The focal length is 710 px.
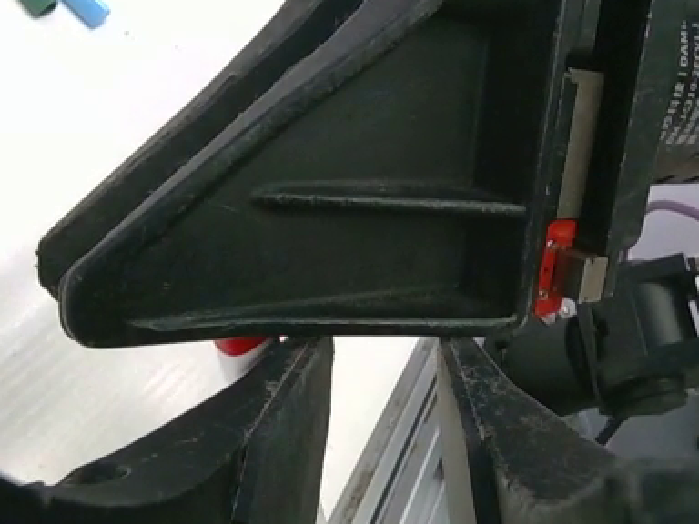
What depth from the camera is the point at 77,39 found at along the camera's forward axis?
1.152 feet

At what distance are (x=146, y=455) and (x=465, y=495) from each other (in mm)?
38

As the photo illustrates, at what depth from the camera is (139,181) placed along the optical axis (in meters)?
0.132

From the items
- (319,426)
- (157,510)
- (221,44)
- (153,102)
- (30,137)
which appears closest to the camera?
(157,510)

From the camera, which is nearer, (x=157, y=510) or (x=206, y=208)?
(x=157, y=510)

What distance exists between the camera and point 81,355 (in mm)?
296

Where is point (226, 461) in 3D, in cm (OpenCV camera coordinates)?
(-1.3, 2.2, 7.9)

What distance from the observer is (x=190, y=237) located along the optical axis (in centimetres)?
11.8

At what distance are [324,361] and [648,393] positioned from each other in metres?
0.307

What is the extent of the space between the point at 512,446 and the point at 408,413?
33.6 cm

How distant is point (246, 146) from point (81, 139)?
243 mm

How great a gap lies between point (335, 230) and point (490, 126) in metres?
0.035

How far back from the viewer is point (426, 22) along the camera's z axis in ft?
0.400

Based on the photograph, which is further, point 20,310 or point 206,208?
point 20,310

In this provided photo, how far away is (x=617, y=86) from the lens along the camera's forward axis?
131mm

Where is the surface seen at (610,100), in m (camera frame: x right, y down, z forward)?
(0.050, -0.031, 0.133)

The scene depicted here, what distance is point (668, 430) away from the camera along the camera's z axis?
656 millimetres

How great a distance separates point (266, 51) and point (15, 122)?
8.56 inches

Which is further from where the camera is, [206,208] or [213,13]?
[213,13]

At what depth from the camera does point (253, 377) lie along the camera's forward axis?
0.366 ft

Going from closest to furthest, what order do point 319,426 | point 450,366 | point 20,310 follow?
1. point 450,366
2. point 319,426
3. point 20,310

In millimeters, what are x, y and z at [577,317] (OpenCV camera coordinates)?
(139, 34, 424)

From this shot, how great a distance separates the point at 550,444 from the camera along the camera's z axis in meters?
0.081
